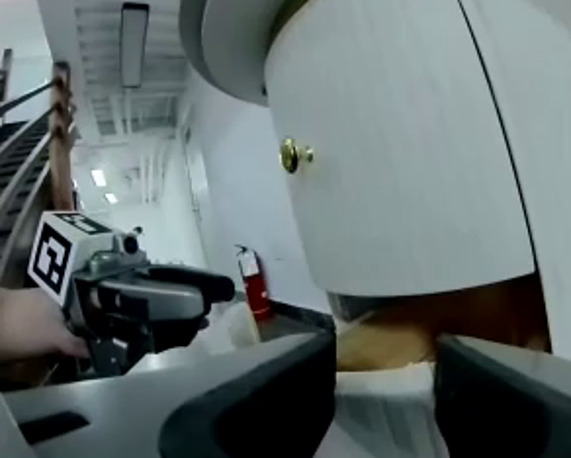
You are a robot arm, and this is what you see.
Q1. I'd like to know how much farther the surface at x=126, y=143 is than the surface at x=536, y=57 from where the camera is.
A1. Looks like 4.489 m.

Q2. Give me the range from the camera to the surface at x=161, y=165.
A2. Around 5.272 m.

Q3. Let me know the depth of the surface at x=570, y=351.
A3. Close to 0.123 m.

